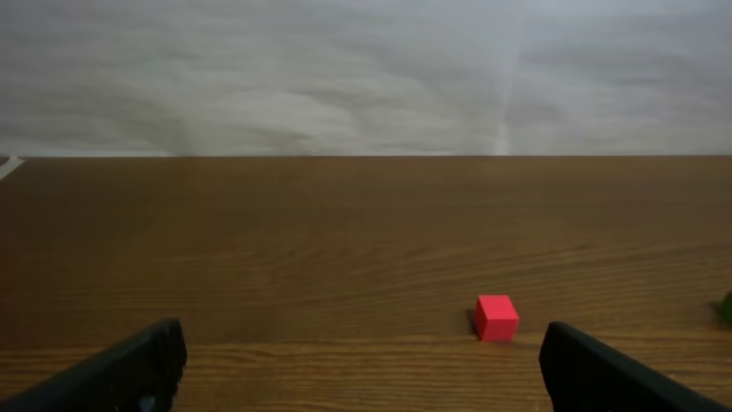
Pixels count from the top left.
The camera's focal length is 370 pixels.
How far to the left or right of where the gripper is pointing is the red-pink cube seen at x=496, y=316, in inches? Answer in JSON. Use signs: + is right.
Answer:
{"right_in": 4.0}
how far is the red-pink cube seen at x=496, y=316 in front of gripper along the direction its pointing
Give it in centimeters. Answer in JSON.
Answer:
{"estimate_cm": 16.6}
